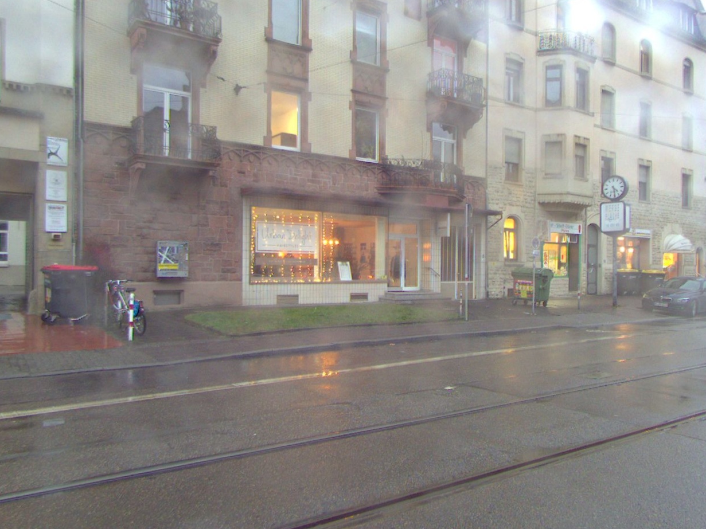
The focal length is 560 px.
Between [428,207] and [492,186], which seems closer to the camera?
[428,207]

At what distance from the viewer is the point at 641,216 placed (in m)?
32.7

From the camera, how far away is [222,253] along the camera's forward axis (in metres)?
17.8

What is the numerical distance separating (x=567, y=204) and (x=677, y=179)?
1266cm

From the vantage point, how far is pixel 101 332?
12650 millimetres

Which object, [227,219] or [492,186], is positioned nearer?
[227,219]

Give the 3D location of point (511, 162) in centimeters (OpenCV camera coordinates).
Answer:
(742, -458, 2658)

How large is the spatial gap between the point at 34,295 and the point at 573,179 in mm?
22869

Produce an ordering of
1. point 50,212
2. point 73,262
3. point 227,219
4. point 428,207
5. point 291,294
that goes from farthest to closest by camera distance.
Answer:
point 428,207 > point 291,294 > point 227,219 > point 50,212 > point 73,262

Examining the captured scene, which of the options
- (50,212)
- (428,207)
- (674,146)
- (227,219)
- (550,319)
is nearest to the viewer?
(50,212)

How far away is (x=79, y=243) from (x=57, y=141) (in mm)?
2648

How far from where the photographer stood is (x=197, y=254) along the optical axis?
17311 millimetres

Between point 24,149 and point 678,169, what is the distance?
117 ft

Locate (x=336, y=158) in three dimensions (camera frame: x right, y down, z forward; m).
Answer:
(-0.58, -3.67, 20.30)

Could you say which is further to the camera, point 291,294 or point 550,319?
point 291,294

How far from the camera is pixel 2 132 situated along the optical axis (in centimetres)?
1403

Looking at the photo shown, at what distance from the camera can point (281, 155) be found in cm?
1891

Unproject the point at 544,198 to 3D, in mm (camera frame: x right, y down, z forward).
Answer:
(8965, -2994, 26659)

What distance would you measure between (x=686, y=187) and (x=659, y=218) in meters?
4.14

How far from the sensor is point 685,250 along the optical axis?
3581cm

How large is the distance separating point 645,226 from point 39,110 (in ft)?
102

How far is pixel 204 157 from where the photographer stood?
643 inches

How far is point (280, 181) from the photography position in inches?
745
